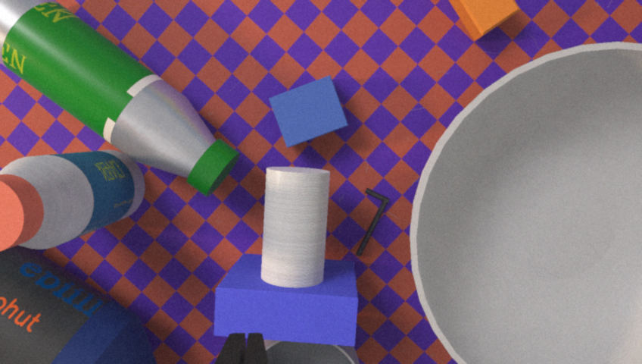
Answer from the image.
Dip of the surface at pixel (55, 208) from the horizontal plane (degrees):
68
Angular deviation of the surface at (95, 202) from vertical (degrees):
1
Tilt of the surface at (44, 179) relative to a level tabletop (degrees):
68
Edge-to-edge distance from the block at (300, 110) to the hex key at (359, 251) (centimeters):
3.8
